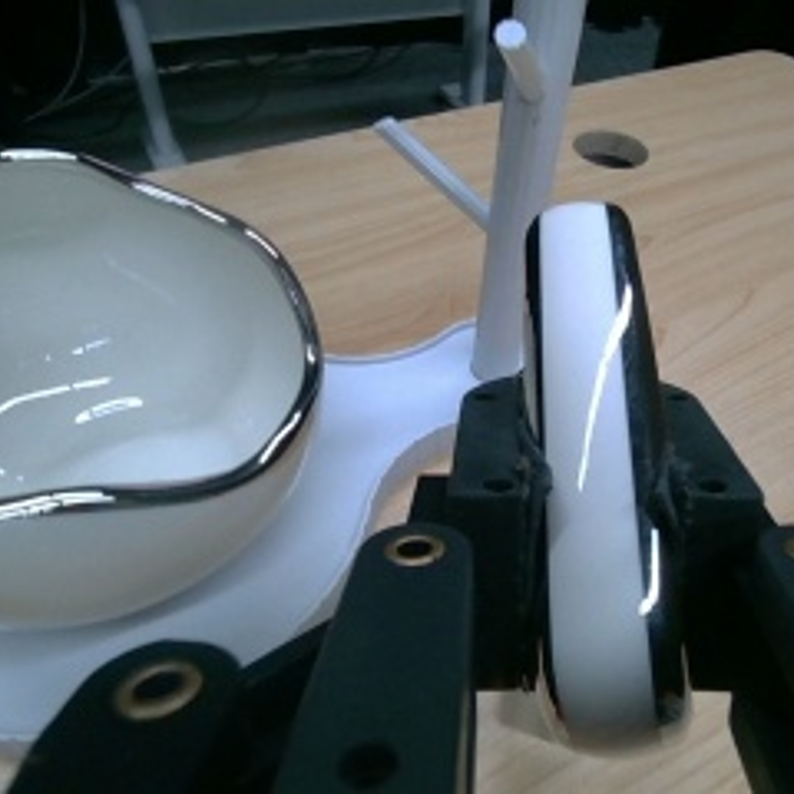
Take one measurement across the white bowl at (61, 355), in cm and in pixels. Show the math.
Real span ≈ 13.1 cm
Edge pixels: (61, 153), (61, 623)
Span in the image = 623 − 153 = 470 px
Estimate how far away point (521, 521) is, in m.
0.079
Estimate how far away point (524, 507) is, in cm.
7.9
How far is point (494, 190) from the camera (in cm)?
23.0
